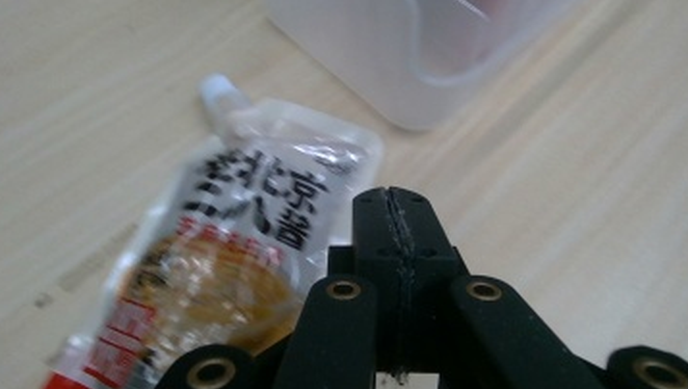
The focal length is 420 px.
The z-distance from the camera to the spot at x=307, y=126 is 20.5 cm.
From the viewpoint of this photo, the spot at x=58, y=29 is 24.1 cm away.
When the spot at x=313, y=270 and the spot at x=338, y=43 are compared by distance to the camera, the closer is the spot at x=313, y=270.
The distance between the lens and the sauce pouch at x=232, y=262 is 16.7 cm.
